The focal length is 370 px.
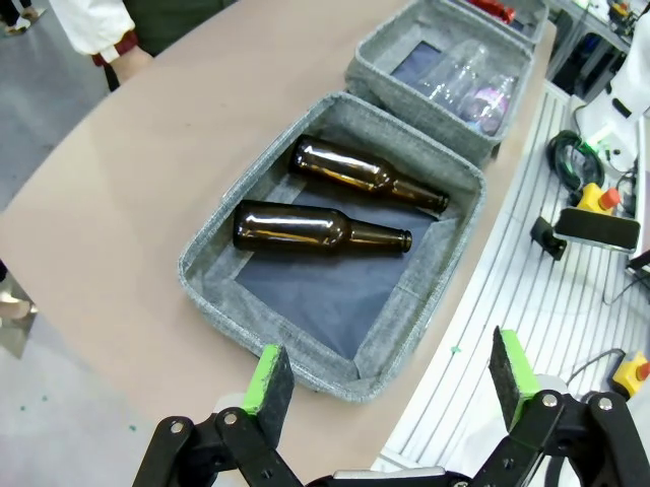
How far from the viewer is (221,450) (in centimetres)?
9.7

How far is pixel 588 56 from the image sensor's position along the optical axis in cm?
179.7

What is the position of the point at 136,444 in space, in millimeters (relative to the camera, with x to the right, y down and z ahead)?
(-645, 668, 1015)

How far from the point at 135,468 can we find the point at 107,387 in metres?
0.304

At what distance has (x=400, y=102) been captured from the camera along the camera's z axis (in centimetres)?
43.0

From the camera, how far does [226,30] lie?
0.562 meters

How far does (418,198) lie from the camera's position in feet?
1.397

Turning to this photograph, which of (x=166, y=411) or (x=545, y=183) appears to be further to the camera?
(x=545, y=183)

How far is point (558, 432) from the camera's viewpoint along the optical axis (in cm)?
8.6

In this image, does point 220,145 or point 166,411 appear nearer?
point 166,411

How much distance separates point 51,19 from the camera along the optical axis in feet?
6.117

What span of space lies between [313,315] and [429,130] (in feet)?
0.878

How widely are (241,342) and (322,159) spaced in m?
0.215

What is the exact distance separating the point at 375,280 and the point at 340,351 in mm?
89

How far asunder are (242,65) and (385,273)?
0.395 metres

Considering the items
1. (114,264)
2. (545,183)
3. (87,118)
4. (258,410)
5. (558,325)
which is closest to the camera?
(258,410)

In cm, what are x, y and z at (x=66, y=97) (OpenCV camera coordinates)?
(-143.8, -83.9, 155.9)

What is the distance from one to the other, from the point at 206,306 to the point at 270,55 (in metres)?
0.435

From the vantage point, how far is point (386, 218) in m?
0.441

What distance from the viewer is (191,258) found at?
33.4cm

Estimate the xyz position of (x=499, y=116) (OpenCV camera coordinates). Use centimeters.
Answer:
(25.2, -19.3, 47.1)

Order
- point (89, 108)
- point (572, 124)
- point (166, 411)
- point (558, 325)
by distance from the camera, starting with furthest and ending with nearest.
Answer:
1. point (89, 108)
2. point (572, 124)
3. point (558, 325)
4. point (166, 411)

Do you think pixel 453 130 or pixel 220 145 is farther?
pixel 220 145
